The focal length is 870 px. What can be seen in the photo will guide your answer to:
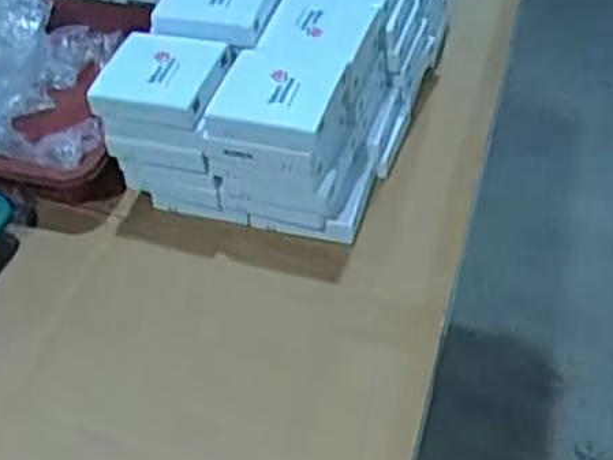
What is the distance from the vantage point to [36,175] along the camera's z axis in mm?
708

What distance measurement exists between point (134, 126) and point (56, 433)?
0.23 meters

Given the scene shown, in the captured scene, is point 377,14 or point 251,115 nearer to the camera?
point 251,115

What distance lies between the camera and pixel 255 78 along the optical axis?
647 mm

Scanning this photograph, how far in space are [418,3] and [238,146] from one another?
0.25 meters

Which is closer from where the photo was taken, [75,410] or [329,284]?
[75,410]

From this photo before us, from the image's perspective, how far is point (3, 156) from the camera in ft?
2.40

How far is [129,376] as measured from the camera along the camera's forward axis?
63.2cm

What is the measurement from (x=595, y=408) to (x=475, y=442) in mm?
249

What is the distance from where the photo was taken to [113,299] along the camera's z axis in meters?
0.67

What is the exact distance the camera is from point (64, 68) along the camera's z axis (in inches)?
33.20

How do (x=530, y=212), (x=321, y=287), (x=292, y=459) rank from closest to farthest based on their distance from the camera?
(x=292, y=459)
(x=321, y=287)
(x=530, y=212)

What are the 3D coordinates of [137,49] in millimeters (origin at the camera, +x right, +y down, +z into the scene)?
(-133, -141, 670)

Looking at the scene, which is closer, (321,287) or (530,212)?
(321,287)

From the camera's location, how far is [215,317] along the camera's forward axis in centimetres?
65.5

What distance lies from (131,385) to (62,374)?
52mm

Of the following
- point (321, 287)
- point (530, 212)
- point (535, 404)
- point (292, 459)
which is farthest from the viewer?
point (530, 212)

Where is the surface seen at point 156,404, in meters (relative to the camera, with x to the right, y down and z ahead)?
(-0.107, 0.124, 0.618)

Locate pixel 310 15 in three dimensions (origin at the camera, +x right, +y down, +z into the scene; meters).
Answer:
(0.003, -0.173, 0.700)

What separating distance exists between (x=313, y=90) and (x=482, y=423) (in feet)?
3.01

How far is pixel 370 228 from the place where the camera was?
70.1 cm

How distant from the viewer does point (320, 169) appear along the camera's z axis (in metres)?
0.64

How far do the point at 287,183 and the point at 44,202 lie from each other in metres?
0.22
